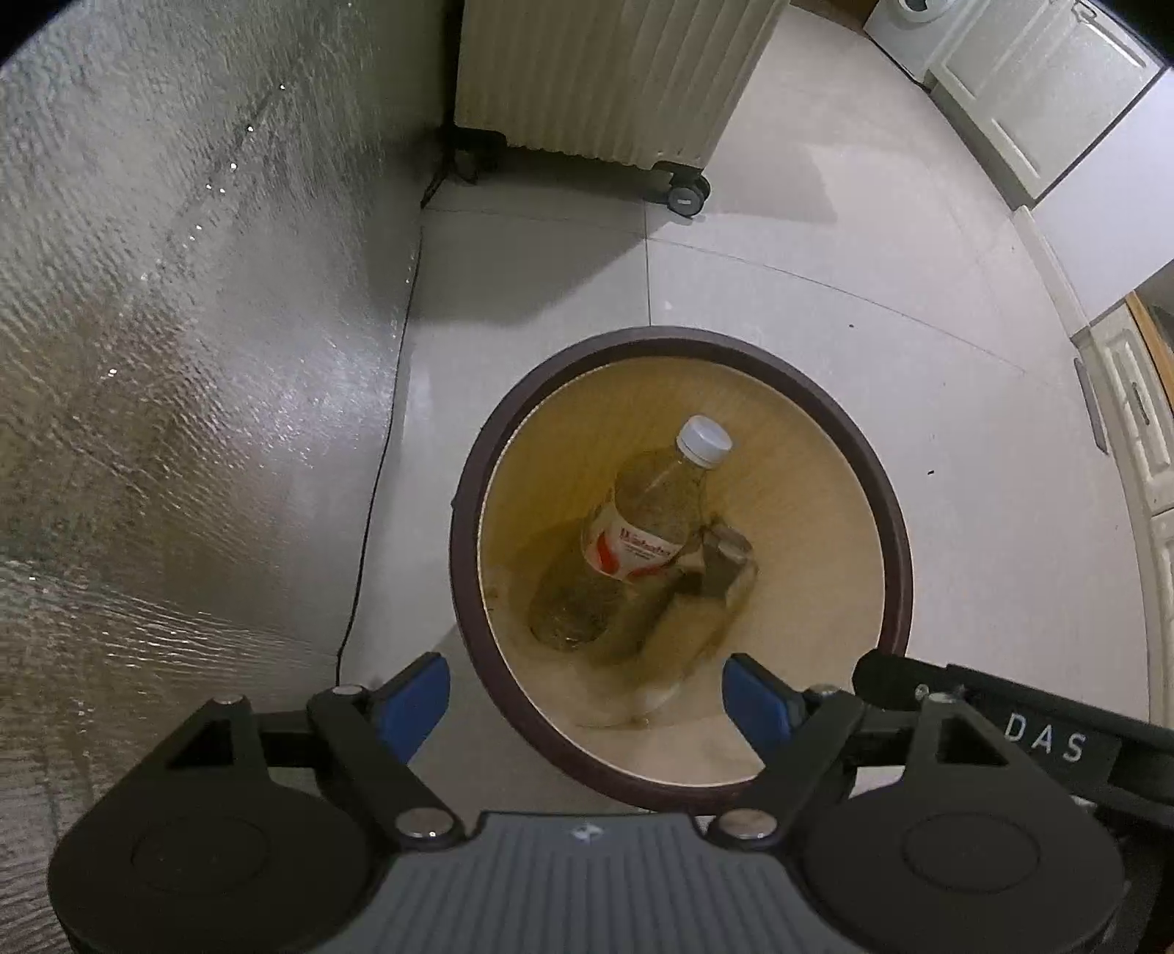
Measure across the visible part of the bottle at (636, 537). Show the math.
Actual size ~ 6.3 cm
Edge pixels: (596, 508), (669, 561)
Size in the image = sqrt((669 - 596)**2 + (561 - 508)**2) = 90 px
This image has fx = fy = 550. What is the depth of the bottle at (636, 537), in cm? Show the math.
Depth = focal length * actual size / size in the image = 550 * 6.3 / 90 = 38.5 cm
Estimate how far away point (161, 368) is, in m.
0.131
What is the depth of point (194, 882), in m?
0.040
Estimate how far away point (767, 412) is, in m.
0.312
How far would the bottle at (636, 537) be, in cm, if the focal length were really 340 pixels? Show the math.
Depth = focal length * actual size / size in the image = 340 * 6.3 / 90 = 23.8 cm
